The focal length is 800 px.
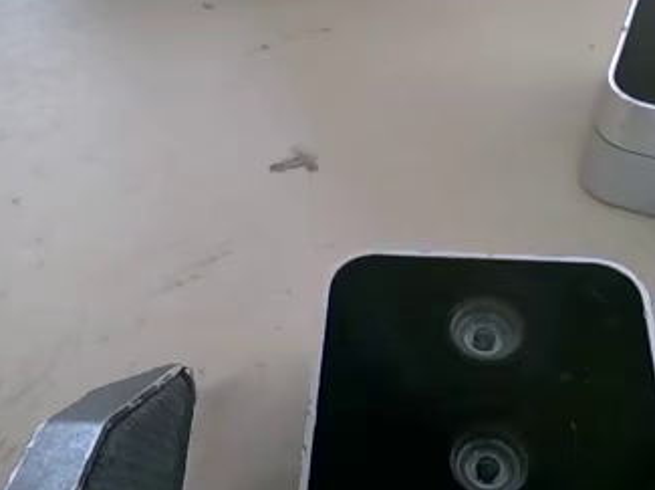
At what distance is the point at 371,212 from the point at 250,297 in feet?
0.087

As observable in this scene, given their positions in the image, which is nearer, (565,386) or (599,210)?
(565,386)

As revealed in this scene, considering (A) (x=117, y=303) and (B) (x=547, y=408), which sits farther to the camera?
(A) (x=117, y=303)

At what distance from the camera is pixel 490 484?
0.085 m

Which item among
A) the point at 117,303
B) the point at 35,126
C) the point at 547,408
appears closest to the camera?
the point at 547,408

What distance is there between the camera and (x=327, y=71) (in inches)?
6.46

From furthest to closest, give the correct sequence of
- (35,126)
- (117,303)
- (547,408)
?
1. (35,126)
2. (117,303)
3. (547,408)

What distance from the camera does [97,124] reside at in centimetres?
15.6

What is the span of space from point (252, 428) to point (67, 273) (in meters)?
0.043

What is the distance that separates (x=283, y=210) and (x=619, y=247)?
0.058 meters

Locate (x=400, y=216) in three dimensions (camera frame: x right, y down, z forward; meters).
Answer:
(0.013, -0.005, 0.138)

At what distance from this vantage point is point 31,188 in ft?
0.475

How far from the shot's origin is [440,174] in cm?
14.5

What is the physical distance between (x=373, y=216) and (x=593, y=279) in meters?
0.045

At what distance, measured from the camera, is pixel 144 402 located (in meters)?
0.090

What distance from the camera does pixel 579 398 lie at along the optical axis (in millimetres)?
92

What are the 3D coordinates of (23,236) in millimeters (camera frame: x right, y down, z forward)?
(-51, -1, 137)

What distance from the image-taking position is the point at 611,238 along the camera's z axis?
135 millimetres

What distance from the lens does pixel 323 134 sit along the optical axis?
0.152 m

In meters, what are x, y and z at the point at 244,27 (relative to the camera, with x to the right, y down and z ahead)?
(-0.017, -0.046, 0.175)

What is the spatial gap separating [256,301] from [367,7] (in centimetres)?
8.1

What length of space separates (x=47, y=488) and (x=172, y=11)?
132 millimetres

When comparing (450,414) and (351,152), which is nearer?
(450,414)
